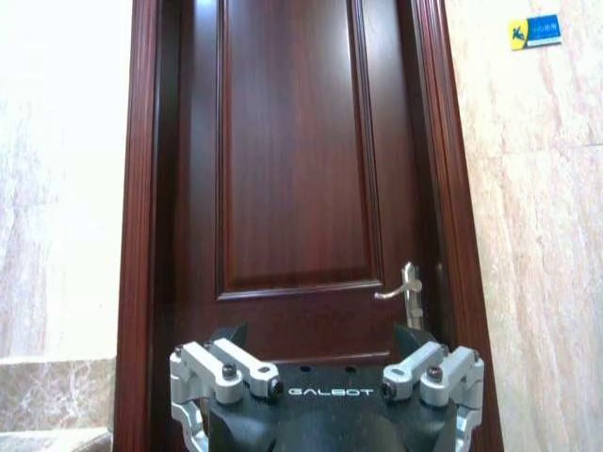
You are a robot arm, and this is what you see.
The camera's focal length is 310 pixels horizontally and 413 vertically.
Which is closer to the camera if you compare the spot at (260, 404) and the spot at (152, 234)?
spot at (260, 404)
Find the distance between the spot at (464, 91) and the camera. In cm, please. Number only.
75.3
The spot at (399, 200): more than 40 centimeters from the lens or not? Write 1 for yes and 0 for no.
1
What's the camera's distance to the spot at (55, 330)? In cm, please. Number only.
74.2
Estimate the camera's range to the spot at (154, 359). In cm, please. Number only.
71.3
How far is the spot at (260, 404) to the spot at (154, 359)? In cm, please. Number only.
70.3
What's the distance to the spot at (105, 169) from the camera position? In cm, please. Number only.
81.0
